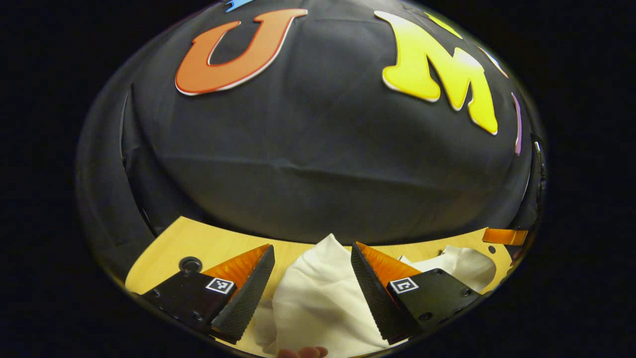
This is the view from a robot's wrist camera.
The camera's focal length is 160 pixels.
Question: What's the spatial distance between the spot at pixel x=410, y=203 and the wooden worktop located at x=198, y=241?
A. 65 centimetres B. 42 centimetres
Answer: B. 42 centimetres

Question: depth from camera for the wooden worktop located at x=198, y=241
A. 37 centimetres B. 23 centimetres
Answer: B. 23 centimetres

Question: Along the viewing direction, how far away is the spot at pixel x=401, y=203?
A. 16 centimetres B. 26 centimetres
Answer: B. 26 centimetres

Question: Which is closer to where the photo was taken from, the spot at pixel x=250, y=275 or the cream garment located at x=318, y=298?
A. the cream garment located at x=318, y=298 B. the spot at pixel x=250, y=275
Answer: B. the spot at pixel x=250, y=275

